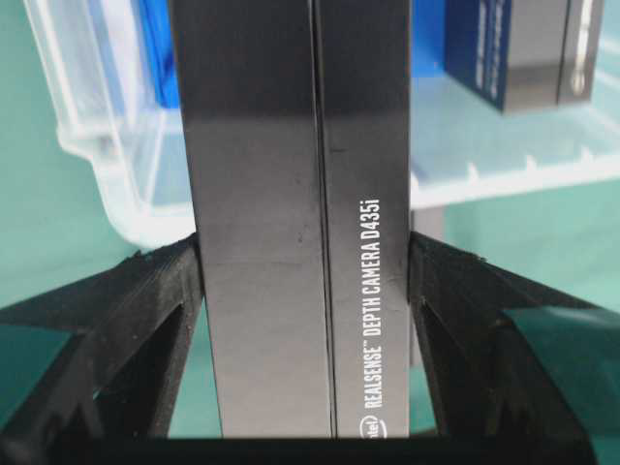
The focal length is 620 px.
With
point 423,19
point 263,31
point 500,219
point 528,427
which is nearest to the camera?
point 528,427

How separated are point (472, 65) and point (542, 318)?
0.963ft

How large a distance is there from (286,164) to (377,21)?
39 mm

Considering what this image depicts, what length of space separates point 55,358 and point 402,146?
3.69 inches

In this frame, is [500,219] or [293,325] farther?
[500,219]

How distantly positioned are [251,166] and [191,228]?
0.145 meters

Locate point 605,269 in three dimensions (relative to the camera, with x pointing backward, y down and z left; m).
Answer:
(-0.565, 0.038, -0.281)

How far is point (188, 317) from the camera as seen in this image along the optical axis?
15.8 cm

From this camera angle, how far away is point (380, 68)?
0.145m

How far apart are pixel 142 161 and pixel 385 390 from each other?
0.608 ft

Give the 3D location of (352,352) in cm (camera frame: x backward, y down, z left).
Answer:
(-17.1, 3.4, -1.4)

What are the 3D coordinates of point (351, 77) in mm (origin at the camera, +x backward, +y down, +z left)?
(-146, -36, -12)

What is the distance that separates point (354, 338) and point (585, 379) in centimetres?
8.7

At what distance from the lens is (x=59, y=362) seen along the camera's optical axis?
3.81 inches

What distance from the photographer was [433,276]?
0.141m

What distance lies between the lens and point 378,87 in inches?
5.78

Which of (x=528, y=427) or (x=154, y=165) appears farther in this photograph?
(x=154, y=165)

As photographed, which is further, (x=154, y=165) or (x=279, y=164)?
(x=154, y=165)

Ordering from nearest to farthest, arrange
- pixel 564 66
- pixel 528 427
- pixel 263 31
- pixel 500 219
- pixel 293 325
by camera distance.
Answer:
1. pixel 528 427
2. pixel 263 31
3. pixel 293 325
4. pixel 564 66
5. pixel 500 219

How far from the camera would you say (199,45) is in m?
0.141

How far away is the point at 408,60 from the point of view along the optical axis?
0.476 ft

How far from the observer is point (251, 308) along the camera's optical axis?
0.165 m

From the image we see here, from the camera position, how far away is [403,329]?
6.65 inches
